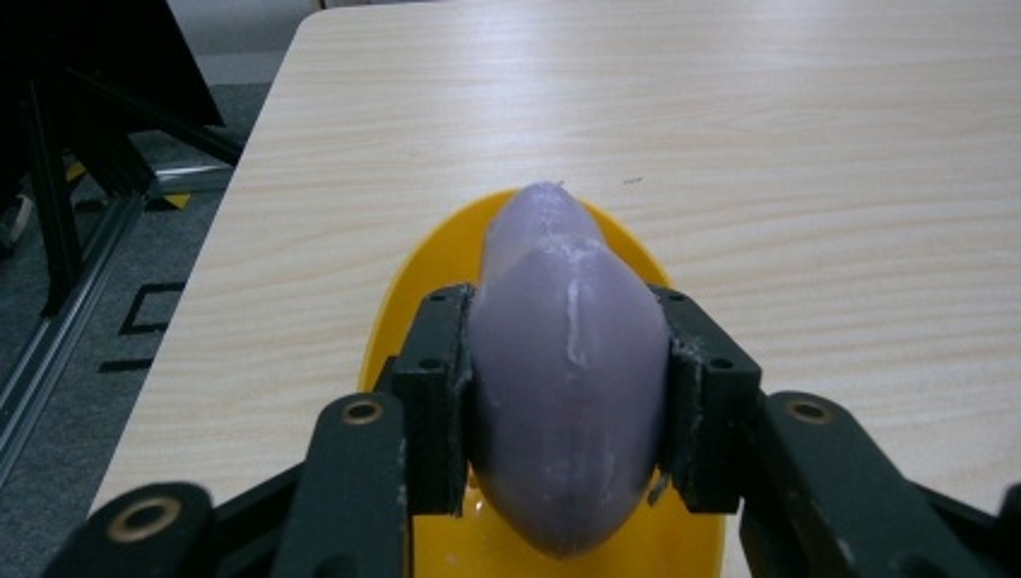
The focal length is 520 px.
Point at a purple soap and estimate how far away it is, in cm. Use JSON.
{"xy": [569, 338], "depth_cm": 7.2}
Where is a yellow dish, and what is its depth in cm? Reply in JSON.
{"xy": [449, 555], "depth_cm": 14.4}
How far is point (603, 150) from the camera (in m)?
0.256
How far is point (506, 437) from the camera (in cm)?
7.7
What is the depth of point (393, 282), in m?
0.121
